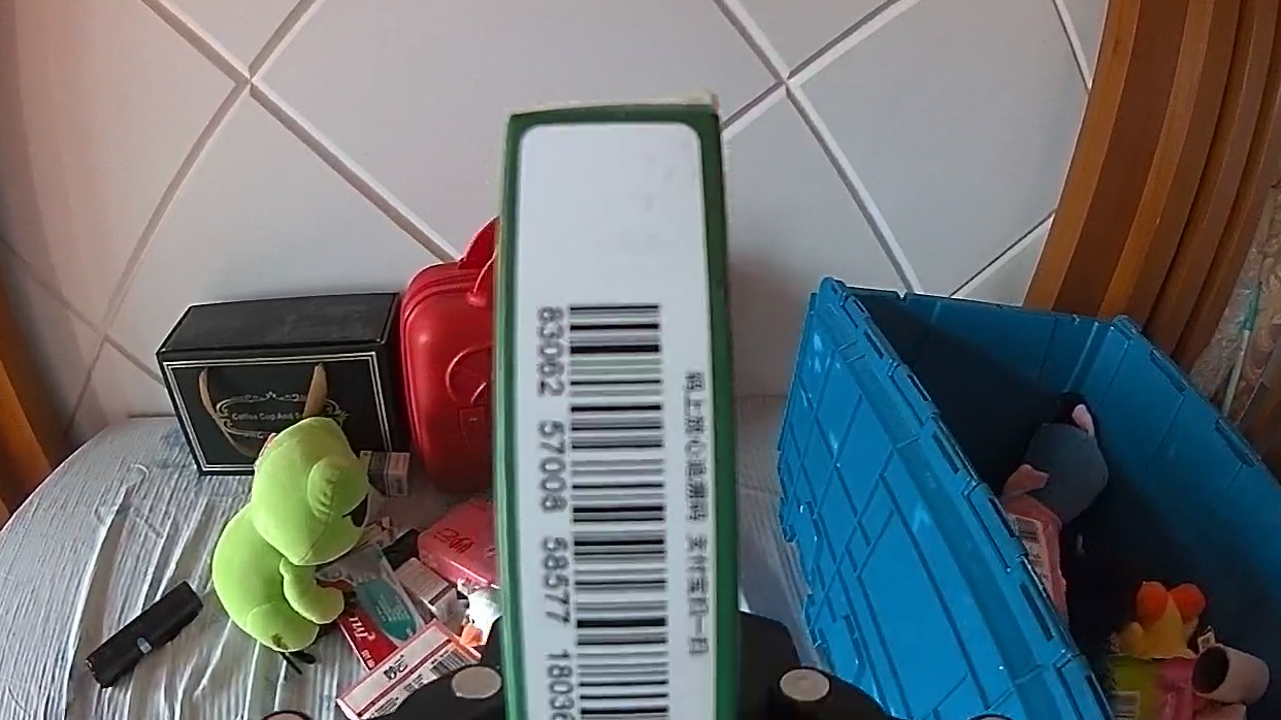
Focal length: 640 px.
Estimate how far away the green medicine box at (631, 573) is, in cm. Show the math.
Real size ≈ 2.5 cm
Endpoints: (500, 577), (733, 571)
Size in the image = √((733 - 500)² + (577 - 571)²) = 233 px
Distance = focal length × real size / size in the image = 640 × 2.5 / 233 = 6.9 cm
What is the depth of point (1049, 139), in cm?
73.5
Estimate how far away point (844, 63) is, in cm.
64.6
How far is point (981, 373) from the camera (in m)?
0.595
